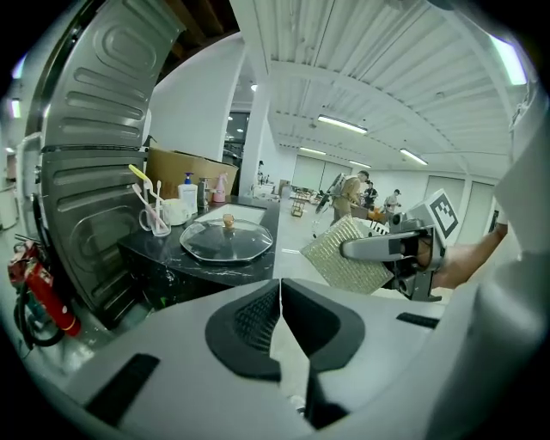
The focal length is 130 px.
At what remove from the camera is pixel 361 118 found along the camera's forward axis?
2348 millimetres

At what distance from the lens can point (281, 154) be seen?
506.8 centimetres

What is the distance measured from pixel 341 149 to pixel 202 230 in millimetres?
5781

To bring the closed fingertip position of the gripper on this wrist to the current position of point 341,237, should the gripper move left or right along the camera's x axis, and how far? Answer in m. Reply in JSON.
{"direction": "right", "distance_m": 0.082}

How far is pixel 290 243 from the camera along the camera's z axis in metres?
2.312

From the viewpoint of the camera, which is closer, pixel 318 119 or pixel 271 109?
pixel 318 119

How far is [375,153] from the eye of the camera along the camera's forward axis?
4.003m

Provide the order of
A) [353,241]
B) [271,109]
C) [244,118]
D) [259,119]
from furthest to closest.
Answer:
[244,118] → [271,109] → [259,119] → [353,241]

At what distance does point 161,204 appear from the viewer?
0.363 metres

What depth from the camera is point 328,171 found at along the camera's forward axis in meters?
5.096

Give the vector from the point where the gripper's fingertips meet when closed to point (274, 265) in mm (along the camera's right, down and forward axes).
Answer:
(-15, 76, 223)

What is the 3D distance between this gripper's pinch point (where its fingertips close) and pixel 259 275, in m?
0.204

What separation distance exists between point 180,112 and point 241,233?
65.14 inches

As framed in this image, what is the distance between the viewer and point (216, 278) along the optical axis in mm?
254

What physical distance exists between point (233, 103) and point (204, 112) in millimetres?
3340

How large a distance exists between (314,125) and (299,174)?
2294mm

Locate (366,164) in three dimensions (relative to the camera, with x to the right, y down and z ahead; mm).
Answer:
(3738, -2220, 4616)

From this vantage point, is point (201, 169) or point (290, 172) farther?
point (290, 172)

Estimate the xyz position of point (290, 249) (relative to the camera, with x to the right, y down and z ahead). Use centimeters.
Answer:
(22.5, 53.9, 212.0)

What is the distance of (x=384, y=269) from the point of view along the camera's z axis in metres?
0.147

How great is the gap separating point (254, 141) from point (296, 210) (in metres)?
2.841

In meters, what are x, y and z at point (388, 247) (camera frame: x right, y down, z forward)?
(0.137, 0.038, 0.131)

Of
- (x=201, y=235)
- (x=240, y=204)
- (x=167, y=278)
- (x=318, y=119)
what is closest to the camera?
(x=167, y=278)

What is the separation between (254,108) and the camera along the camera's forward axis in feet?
5.794

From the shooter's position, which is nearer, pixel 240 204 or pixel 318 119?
pixel 240 204

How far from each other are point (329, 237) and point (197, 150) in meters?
1.540

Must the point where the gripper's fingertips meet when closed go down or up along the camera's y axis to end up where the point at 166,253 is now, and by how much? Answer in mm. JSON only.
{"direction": "down", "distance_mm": 43}
